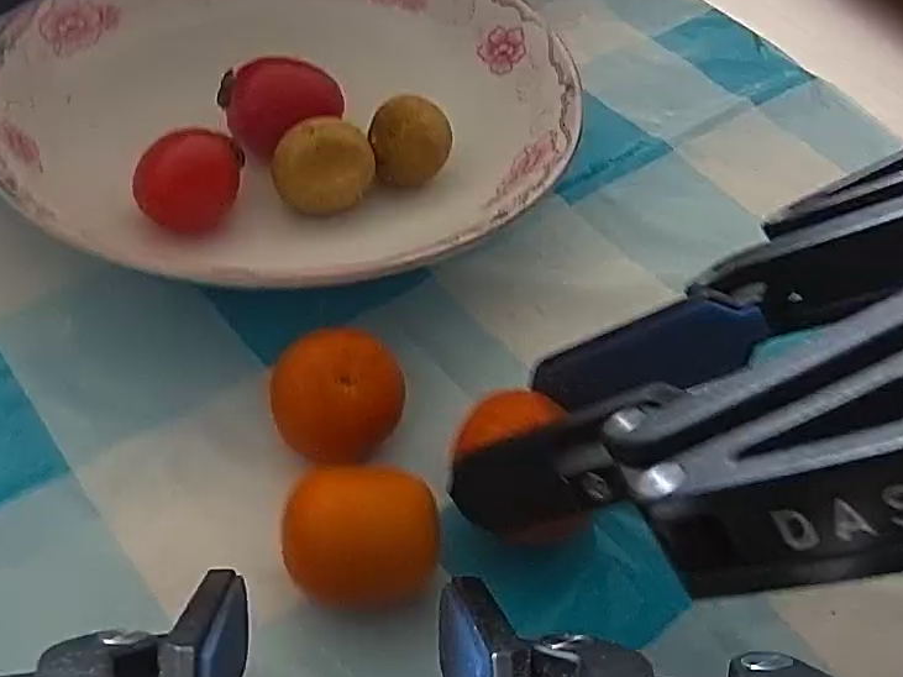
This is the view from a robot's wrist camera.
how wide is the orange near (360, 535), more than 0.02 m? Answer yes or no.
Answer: Yes.
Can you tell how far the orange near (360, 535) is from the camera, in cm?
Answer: Approx. 17.4 cm.
